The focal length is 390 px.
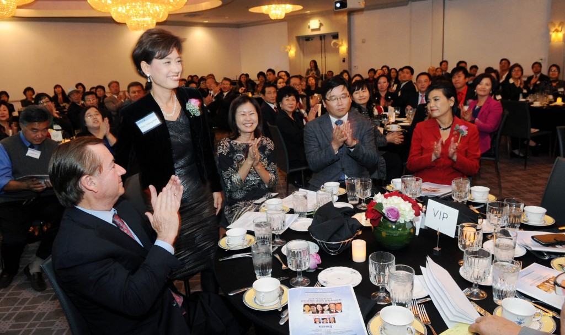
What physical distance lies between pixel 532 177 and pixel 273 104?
4106mm

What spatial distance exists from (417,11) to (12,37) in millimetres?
13318

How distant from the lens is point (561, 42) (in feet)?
34.8

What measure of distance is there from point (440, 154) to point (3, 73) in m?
13.7

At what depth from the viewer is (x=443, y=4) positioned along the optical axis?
12969 millimetres

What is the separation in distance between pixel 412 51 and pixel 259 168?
41.3 ft

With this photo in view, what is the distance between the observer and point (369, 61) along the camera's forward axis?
49.1 ft

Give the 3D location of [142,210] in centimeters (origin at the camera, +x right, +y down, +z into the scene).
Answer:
(-88, 27, 241)

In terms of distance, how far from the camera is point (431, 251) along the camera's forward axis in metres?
1.75

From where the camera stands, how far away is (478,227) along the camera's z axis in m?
1.64

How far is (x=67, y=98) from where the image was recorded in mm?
12195

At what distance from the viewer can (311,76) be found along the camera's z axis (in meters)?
10.8

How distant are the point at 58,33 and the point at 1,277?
12.0 metres

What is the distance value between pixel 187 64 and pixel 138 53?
15973 millimetres

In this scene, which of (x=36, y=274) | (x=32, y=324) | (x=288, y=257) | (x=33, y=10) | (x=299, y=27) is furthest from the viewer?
(x=299, y=27)

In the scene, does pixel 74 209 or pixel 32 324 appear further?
pixel 32 324

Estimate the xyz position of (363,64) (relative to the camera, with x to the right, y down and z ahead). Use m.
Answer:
(3.18, -4.05, 15.18)

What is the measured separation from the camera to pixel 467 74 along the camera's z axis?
844 centimetres

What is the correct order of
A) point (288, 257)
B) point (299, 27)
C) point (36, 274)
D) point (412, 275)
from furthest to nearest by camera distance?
1. point (299, 27)
2. point (36, 274)
3. point (288, 257)
4. point (412, 275)

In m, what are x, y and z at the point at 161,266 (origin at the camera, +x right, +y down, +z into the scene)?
(-0.46, 0.38, 1.48)

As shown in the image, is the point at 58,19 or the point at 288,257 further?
the point at 58,19

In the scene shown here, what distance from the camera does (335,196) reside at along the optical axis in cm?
252
